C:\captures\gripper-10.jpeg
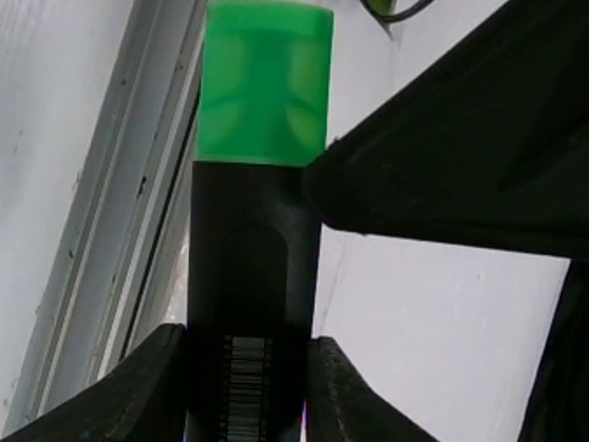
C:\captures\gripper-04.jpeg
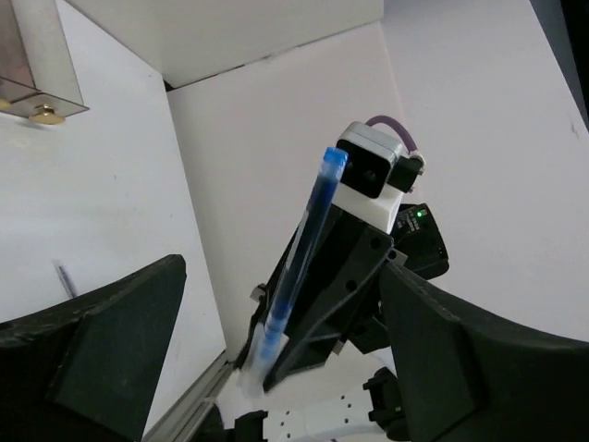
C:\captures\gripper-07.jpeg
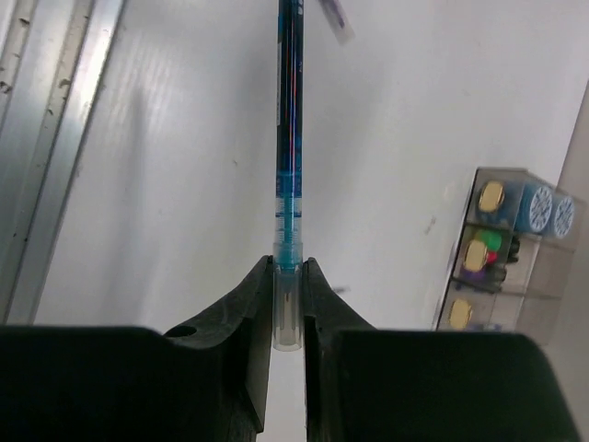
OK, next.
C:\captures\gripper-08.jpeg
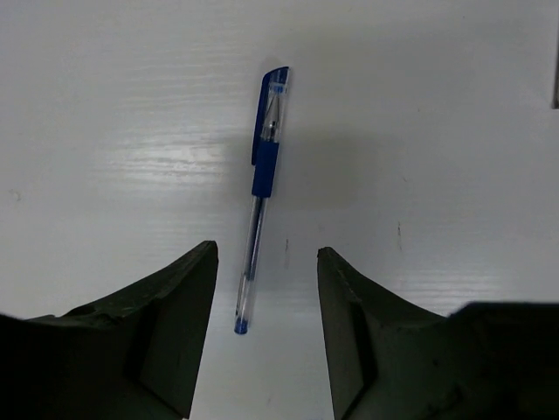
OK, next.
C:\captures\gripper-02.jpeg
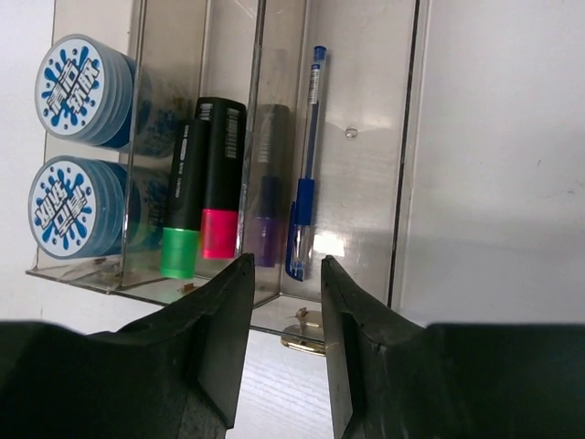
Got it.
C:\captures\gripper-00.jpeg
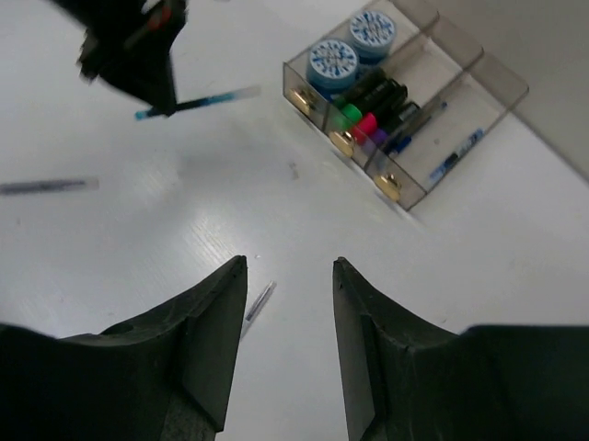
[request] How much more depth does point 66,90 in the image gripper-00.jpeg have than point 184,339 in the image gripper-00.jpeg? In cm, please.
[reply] roughly 41.1 cm
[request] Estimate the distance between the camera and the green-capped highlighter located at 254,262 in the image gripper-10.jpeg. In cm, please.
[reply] roughly 13.8 cm
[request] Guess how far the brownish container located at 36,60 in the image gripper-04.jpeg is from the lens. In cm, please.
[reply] roughly 44.0 cm
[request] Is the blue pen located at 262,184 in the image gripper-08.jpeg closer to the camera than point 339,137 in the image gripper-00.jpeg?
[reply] yes
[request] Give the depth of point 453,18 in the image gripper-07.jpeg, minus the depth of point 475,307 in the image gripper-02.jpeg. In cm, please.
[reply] 22.4 cm
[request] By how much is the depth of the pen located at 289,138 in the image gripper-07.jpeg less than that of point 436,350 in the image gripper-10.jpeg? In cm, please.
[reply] 48.1 cm
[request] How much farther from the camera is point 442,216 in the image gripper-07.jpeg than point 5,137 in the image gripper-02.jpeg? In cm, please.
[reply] 12.0 cm
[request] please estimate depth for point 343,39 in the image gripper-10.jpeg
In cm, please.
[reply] roughly 42.9 cm
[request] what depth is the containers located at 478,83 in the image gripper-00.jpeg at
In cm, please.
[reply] roughly 53.6 cm
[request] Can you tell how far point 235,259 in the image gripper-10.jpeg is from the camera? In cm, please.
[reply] roughly 13.8 cm
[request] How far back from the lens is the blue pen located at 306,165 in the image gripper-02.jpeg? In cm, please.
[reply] roughly 23.8 cm
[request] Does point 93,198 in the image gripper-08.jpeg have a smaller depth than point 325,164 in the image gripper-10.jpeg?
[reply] no
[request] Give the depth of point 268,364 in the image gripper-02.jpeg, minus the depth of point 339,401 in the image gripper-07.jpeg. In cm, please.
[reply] 21.0 cm
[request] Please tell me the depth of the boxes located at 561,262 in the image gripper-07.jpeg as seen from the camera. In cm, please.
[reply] roughly 59.6 cm
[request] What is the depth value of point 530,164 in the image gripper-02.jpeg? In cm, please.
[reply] roughly 19.3 cm
